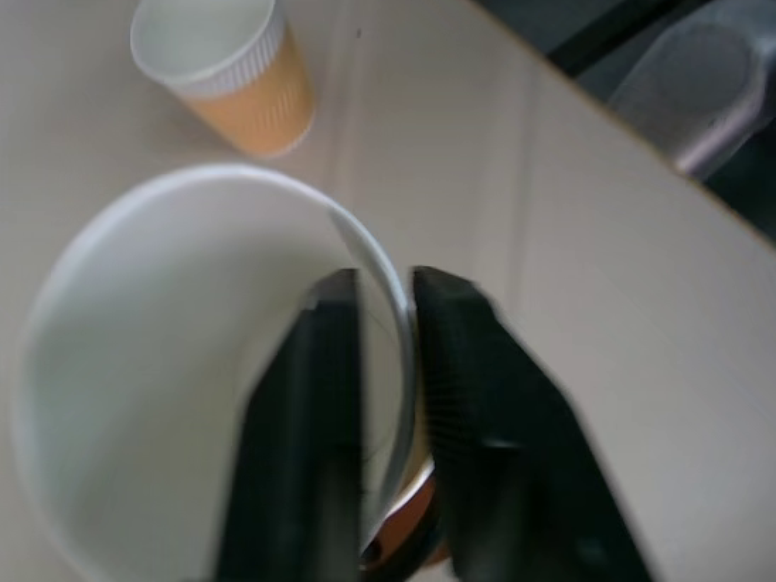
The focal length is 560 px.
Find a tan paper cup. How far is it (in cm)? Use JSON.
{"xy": [255, 82], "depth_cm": 24.9}
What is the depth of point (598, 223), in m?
0.25
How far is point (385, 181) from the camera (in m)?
0.28
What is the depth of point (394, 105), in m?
0.30
